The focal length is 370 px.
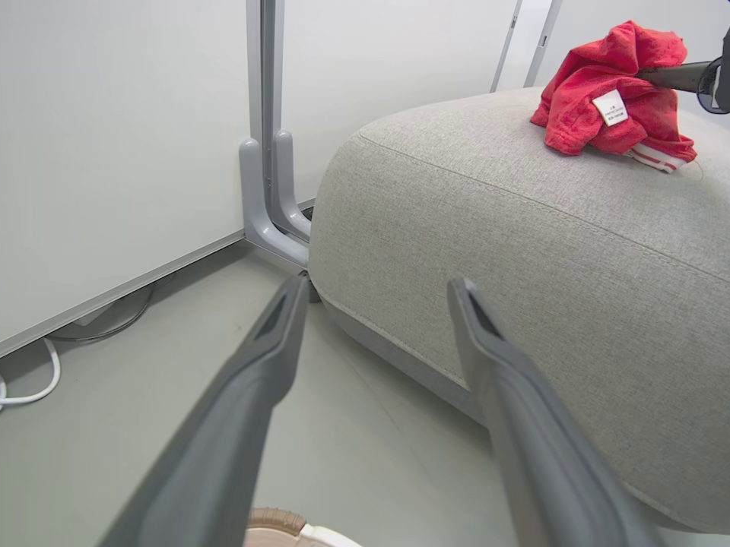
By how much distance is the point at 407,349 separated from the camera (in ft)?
1.453

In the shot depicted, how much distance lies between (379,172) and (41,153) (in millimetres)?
354

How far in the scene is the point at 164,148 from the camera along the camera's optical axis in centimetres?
49.9

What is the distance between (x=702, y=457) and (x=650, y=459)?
0.039 metres

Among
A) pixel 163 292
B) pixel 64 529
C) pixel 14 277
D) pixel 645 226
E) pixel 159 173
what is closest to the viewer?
pixel 645 226

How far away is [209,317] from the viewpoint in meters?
0.619

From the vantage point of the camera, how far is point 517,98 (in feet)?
1.820

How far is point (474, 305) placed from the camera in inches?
3.52

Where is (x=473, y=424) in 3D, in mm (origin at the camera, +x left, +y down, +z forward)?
(-151, 211, 513)

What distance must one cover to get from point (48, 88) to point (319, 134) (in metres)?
0.445

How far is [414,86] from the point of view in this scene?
3.066ft

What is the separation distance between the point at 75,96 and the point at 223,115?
7.47 inches

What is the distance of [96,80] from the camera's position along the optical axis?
40.1 cm

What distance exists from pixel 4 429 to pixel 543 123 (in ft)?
2.361

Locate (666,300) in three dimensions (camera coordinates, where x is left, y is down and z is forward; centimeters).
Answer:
(-22.7, 2.1, 26.2)

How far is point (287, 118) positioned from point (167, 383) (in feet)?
1.516

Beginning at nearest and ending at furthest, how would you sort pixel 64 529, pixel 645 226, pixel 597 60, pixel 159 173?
pixel 645 226, pixel 597 60, pixel 64 529, pixel 159 173

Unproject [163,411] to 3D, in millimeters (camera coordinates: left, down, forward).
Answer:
(254, 174, 483)

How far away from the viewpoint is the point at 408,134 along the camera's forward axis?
39.8 centimetres

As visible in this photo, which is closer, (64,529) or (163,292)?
(64,529)

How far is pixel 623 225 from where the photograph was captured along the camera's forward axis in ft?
0.931

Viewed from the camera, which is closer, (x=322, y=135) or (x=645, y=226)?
(x=645, y=226)

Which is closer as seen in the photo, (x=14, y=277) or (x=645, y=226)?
(x=645, y=226)
